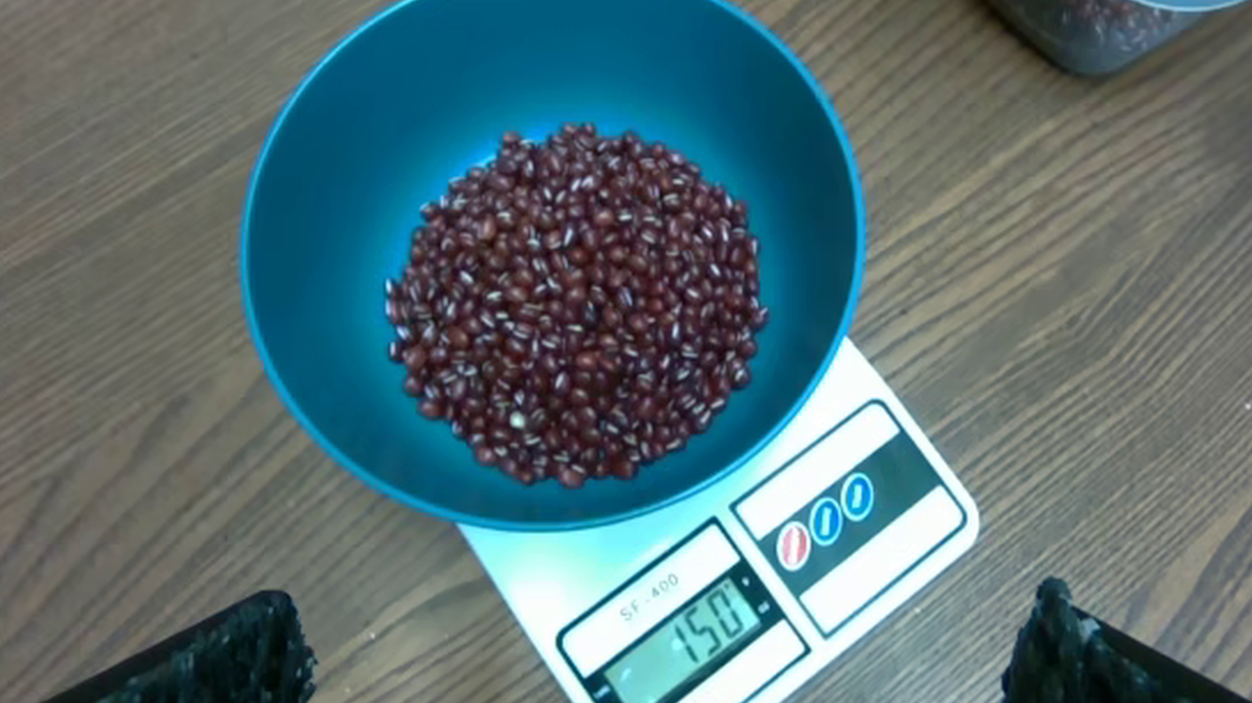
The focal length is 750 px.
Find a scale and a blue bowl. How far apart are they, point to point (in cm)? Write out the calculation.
Scale: pixel (685, 607), depth: about 25.3 cm
Blue bowl: pixel (534, 47), depth: about 24.5 cm
Offset across the image: about 19.4 cm
Depth offset = 25.3 - 24.5 = 0.8 cm
Total distance = sqrt(offset across the image^2 + depth offset^2) = sqrt(19.4^2 + 0.8^2) = 19.4 cm
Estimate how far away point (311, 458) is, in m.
0.285
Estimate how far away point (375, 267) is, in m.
0.251
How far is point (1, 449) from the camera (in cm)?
28.5
